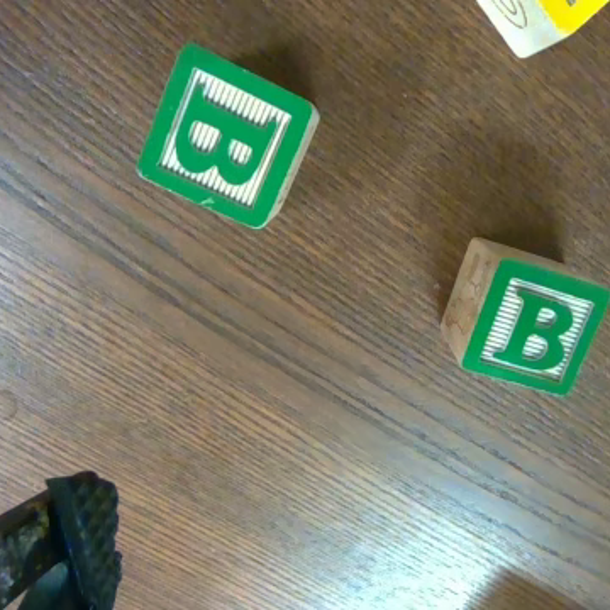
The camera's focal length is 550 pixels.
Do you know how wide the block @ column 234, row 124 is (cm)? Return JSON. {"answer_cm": 3.1}
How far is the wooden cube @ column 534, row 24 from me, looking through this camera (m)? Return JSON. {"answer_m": 0.126}
